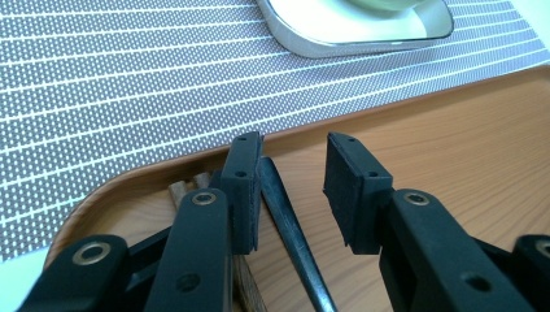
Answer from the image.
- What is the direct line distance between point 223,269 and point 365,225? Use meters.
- 0.044 m.
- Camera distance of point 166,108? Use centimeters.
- 12.3 cm.
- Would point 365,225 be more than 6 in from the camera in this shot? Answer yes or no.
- No.
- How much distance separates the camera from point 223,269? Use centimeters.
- 5.1 cm.
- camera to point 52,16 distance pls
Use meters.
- 0.121 m.
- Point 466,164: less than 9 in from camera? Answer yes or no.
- Yes.
